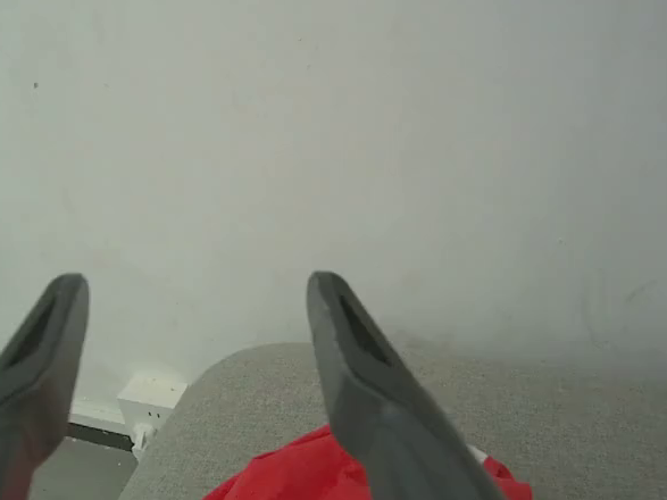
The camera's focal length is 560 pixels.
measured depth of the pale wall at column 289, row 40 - 17 inches
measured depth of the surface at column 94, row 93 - 20 inches
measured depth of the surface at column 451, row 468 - 3 inches
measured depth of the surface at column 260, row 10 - 17 inches
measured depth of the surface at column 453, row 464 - 3 inches
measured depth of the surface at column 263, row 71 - 18 inches
